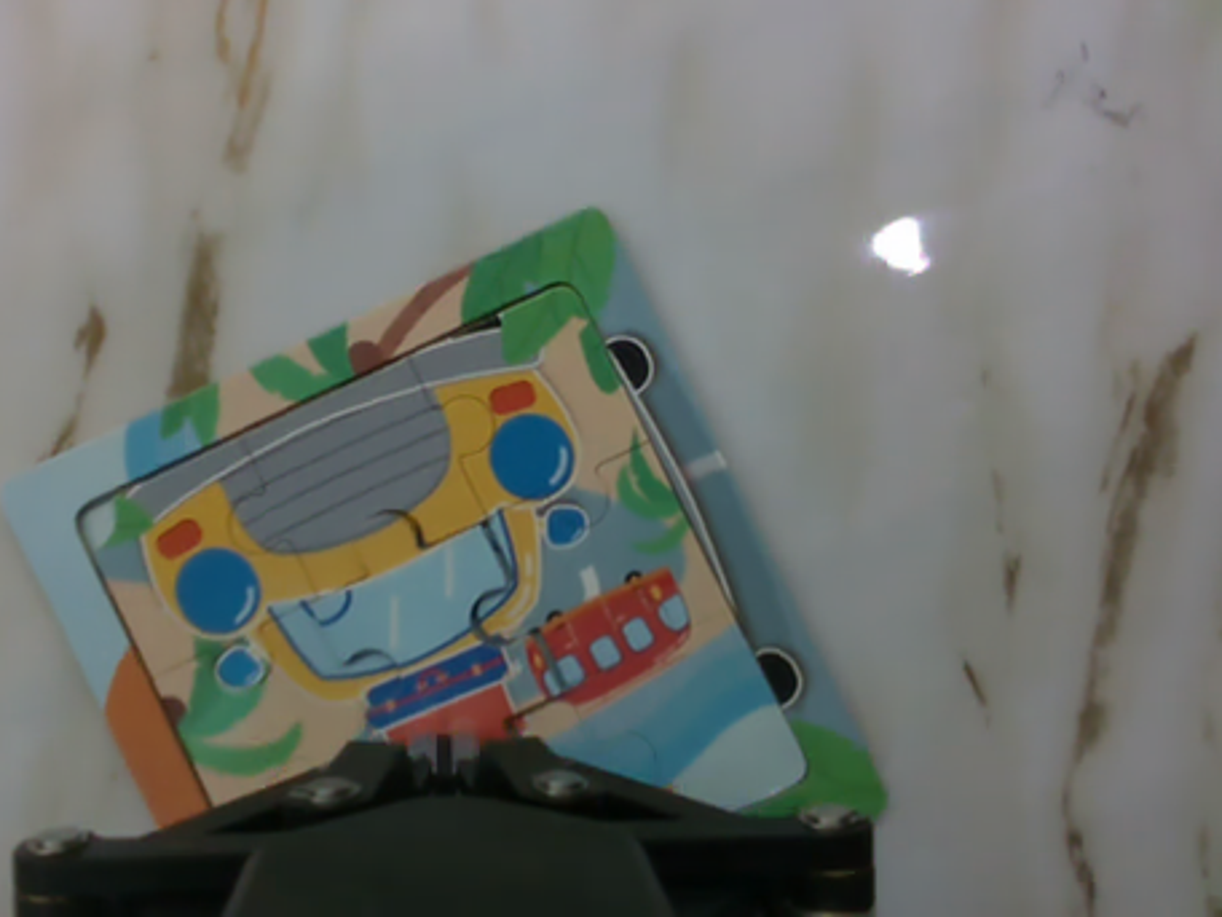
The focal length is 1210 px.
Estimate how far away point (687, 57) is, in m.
0.267
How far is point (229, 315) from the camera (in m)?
0.267
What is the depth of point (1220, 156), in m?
0.267
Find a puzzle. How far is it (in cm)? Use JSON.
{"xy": [414, 542], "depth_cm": 26.3}
